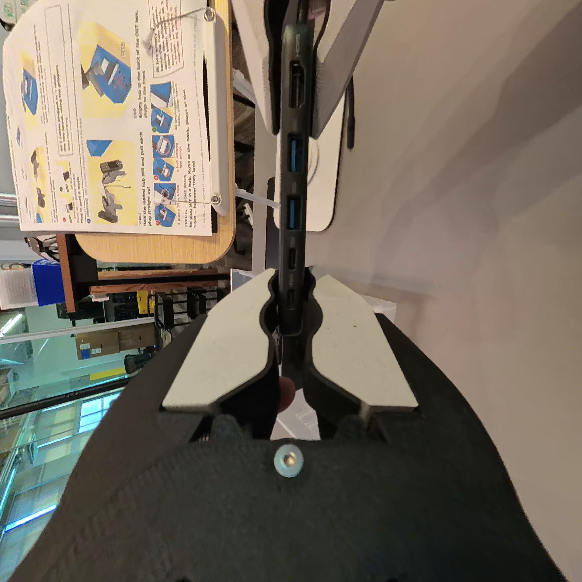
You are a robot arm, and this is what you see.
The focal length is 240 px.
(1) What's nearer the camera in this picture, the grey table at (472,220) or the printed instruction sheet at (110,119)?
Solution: The grey table
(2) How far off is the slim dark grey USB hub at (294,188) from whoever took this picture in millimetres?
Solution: About 97 mm
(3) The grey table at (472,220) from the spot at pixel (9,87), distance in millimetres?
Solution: About 709 mm
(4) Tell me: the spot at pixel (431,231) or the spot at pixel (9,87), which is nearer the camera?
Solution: The spot at pixel (431,231)
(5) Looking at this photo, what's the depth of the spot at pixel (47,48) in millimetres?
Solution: About 313 mm
